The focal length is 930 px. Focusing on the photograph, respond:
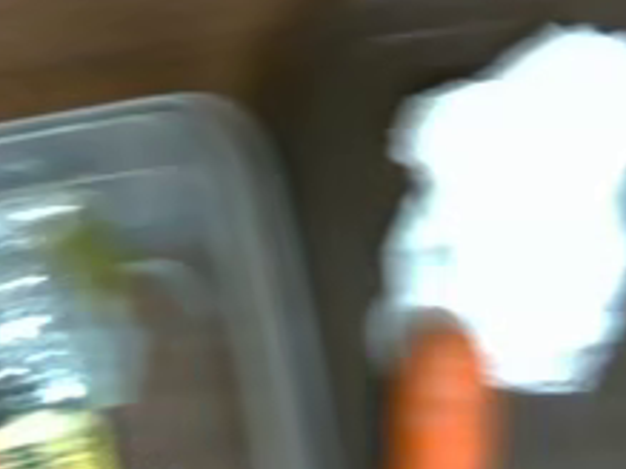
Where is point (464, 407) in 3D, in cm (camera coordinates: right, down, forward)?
(4.1, 4.9, 26.9)

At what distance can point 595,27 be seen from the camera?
0.327 m

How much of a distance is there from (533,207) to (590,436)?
0.071 meters

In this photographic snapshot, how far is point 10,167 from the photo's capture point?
21.7cm

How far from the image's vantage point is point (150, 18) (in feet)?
1.060

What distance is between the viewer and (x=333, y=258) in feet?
0.989

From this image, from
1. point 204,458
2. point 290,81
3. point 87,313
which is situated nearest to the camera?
point 87,313

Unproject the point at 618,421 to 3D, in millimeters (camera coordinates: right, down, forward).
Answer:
(91, 57, 296)

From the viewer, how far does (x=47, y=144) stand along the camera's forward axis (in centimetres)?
21.2

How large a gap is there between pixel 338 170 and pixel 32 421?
127mm

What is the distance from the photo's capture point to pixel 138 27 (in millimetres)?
322

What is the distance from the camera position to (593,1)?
1.079 ft

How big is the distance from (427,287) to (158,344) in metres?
0.086

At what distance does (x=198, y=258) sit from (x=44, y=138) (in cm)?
9.6

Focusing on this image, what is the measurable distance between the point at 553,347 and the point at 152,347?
0.124 m

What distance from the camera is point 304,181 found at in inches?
12.06

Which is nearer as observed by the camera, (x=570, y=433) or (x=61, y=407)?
(x=61, y=407)

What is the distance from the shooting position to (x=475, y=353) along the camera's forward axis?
0.276 meters

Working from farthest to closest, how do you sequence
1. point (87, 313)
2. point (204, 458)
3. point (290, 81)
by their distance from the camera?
point (290, 81), point (204, 458), point (87, 313)

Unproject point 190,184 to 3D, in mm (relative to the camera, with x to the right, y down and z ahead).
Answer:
(-32, -13, 232)

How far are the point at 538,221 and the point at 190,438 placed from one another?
12.6 centimetres
